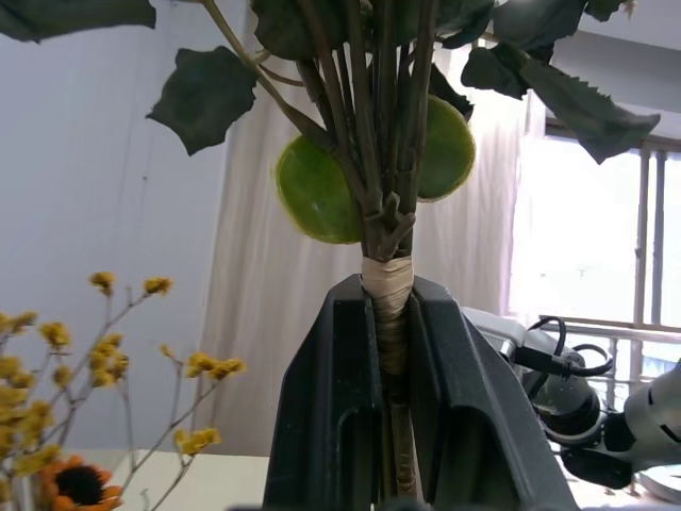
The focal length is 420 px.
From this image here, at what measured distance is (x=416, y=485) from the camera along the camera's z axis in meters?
0.09

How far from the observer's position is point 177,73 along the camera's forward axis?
0.309 feet

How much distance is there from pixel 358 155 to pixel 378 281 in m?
0.03

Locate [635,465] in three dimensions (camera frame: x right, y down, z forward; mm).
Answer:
(254, 180, 356)

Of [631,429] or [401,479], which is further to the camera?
[631,429]

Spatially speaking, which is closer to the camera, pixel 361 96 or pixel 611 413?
pixel 361 96

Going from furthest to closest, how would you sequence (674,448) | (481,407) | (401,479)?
(674,448) → (401,479) → (481,407)

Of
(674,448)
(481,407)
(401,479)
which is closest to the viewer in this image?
(481,407)

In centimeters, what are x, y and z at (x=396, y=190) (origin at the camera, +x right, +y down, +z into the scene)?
(1.0, -1.2, 7.8)

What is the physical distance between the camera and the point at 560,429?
1.232 ft

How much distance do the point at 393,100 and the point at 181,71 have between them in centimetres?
5.0

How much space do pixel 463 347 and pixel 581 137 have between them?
0.235 ft

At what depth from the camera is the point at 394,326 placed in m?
0.08

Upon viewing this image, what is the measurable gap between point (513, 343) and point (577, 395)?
5.41 inches

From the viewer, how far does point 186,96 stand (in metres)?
0.09

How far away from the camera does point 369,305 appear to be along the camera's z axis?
0.08 metres

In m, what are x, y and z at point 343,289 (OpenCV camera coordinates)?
(0.001, 0.007, 0.087)

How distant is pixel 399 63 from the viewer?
0.255 feet

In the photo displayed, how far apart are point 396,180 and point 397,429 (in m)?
0.05

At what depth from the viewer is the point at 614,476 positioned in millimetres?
363

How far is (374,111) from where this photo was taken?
0.08 metres

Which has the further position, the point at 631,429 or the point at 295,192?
the point at 631,429

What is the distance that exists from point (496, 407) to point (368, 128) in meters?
0.05
